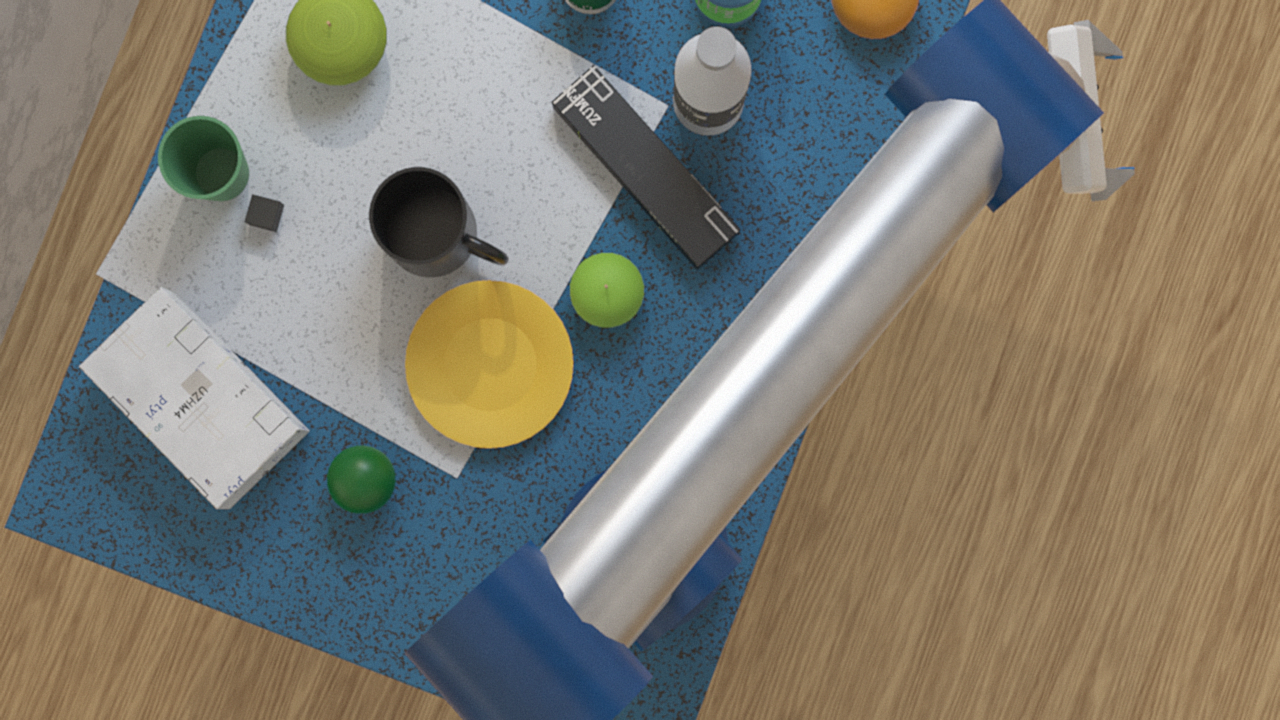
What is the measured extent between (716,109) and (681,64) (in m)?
0.048

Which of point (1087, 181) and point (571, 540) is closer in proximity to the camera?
point (571, 540)

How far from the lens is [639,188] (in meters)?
1.902

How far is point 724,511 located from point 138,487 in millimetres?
640

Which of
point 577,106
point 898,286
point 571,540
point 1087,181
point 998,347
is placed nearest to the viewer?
point 571,540

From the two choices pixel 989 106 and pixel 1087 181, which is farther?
pixel 1087 181

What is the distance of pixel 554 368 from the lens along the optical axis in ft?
6.285

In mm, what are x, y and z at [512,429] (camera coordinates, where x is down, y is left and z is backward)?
(58, 106, -1912)

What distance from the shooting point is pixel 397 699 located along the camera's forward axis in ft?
8.743

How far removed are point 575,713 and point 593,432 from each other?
542mm

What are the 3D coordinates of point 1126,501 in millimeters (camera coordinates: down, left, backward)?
(165, -568, -2676)

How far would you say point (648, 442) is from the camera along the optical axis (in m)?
1.500

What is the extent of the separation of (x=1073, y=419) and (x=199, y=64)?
119.3 centimetres

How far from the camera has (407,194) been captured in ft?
6.335

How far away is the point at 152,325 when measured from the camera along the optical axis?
6.141 feet

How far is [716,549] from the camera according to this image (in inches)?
70.38

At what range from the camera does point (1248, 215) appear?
2.695 meters
